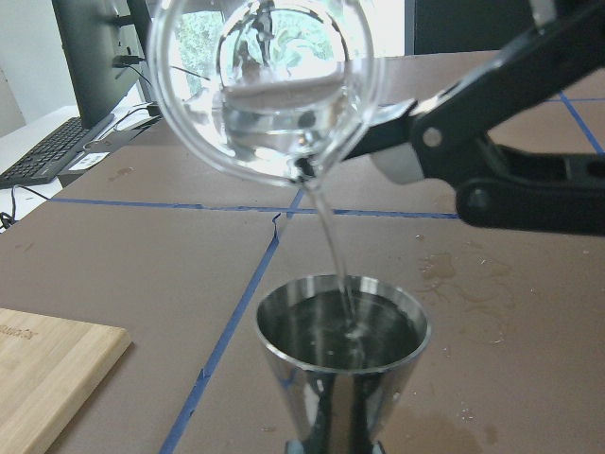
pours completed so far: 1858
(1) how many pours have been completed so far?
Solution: 1858 pours
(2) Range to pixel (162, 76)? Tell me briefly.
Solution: The camera sees pixel (162, 76) at a depth of 10.2 centimeters.
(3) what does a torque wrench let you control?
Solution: it lets you control how tightly a bolt or nut is turned.
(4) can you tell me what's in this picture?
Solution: a black gripper is pouring clear liquid from a see-through container into a metal cup, with a wooden board on the left and a monitor and keyboard in the background.
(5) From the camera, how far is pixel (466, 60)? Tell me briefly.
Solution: The camera sees pixel (466, 60) at a depth of 108.1 centimeters.
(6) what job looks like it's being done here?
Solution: pouring a clear liquid
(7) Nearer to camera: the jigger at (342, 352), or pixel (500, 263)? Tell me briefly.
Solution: For the jigger at (342, 352) versus pixel (500, 263), closer to the camera is the jigger at (342, 352).
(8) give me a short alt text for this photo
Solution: a robot gripper tips a clear container so liquid streams into a shiny metal cup on a brown tabletop marked with blue lines.
